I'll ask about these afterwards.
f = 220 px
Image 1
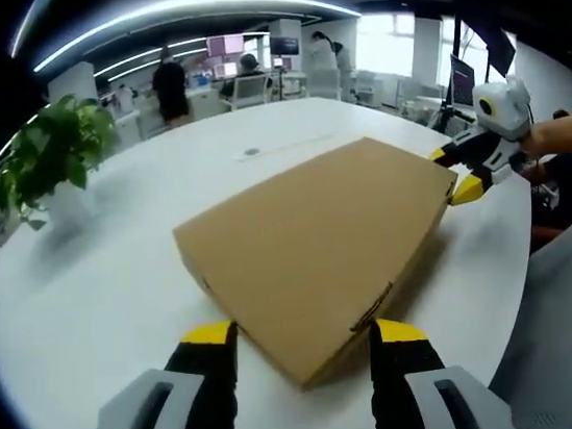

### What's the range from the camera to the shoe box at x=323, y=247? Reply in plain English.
It's about 14.1 cm away.

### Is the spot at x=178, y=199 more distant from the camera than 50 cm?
no

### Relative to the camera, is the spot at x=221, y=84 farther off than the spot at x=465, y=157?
yes

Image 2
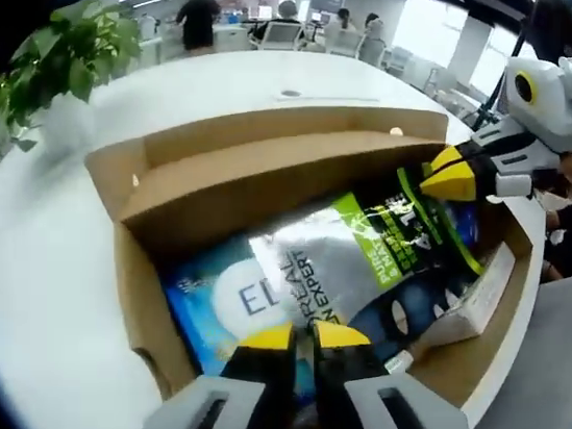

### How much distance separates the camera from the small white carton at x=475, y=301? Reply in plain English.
Around 10.0 cm.

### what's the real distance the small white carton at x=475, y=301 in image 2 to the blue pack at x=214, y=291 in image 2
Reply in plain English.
My estimate is 17.5 cm.

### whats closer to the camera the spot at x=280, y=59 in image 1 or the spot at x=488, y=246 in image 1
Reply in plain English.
That's the spot at x=488, y=246 in image 1.

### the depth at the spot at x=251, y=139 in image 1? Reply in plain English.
60.0 cm or so.

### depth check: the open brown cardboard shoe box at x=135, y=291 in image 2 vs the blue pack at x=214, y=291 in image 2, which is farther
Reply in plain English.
The blue pack is more distant.

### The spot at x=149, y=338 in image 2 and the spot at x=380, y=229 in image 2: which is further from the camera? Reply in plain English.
The farther one is the spot at x=380, y=229 in image 2.

